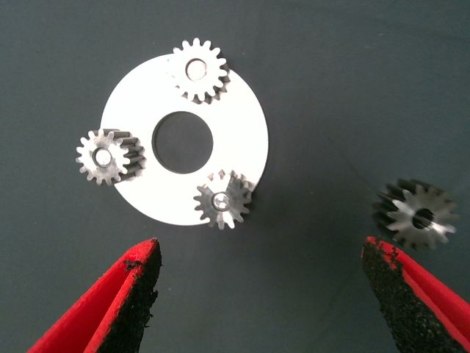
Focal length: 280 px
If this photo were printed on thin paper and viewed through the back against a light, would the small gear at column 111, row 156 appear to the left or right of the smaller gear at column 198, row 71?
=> right
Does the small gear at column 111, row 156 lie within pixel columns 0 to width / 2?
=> yes
